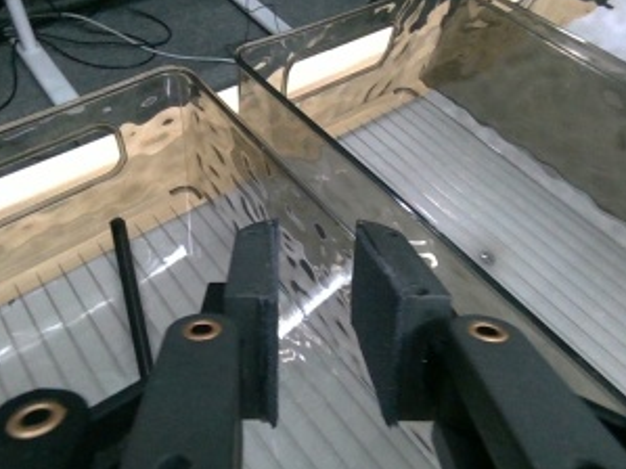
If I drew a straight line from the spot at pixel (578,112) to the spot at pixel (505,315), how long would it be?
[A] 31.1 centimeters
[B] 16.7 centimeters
B
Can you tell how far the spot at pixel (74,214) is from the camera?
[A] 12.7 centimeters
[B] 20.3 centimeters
B
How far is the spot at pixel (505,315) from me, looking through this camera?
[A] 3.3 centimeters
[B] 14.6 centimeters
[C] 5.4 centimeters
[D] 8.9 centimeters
B
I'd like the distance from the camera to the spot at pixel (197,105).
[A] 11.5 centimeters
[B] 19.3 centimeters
B
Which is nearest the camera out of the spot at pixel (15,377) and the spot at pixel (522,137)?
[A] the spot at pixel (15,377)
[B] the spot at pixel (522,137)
A
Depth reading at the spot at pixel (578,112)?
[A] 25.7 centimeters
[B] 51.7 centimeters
A
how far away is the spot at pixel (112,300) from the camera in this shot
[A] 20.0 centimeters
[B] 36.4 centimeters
A
